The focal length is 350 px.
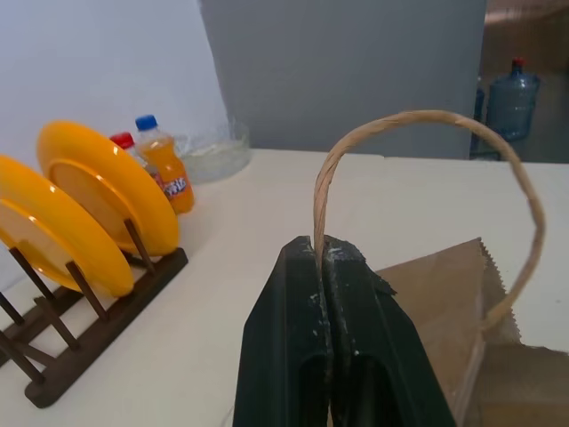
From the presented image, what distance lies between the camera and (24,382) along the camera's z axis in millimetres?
336

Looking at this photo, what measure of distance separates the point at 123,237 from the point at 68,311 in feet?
0.361

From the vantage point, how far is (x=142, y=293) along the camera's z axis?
0.385 meters

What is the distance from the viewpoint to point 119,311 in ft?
1.203

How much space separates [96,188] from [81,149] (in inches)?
1.64

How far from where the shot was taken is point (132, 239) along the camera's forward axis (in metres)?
0.386

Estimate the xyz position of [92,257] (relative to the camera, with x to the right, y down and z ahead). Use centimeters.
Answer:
(-17.5, 3.8, 31.8)

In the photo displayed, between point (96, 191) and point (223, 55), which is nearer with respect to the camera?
point (96, 191)

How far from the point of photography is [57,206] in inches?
11.39

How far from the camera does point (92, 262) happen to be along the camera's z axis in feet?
1.059

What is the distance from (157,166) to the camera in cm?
48.7

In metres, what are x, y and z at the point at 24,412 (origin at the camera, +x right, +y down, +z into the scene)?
(-0.230, 0.175, 0.309)

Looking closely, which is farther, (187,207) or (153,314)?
(187,207)

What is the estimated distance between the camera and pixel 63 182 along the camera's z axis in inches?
14.53

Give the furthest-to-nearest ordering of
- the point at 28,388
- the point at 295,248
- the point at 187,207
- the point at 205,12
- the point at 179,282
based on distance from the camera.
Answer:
the point at 205,12, the point at 187,207, the point at 179,282, the point at 28,388, the point at 295,248

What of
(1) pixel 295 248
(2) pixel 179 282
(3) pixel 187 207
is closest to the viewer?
(1) pixel 295 248

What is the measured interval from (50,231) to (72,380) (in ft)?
0.465

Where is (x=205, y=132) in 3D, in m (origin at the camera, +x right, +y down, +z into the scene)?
(-0.167, -0.182, 0.753)

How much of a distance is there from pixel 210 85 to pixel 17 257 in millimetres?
521

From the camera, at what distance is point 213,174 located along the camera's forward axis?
63.2 centimetres

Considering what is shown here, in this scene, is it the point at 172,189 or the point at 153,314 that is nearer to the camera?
the point at 153,314

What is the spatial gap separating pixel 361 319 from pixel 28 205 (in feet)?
1.054
